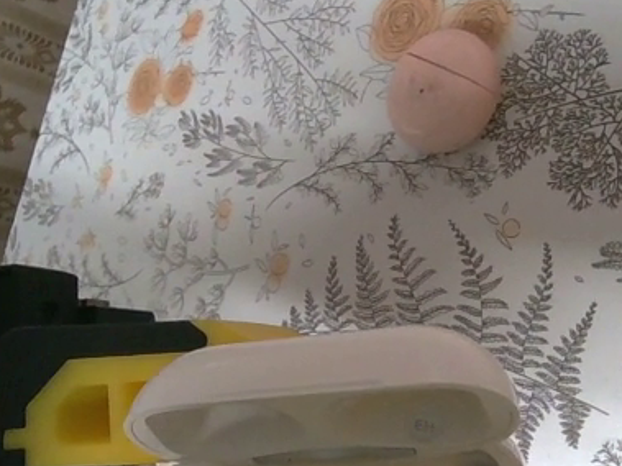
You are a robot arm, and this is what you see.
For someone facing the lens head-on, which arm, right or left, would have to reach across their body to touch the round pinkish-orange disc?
right
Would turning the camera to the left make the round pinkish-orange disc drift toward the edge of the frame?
yes
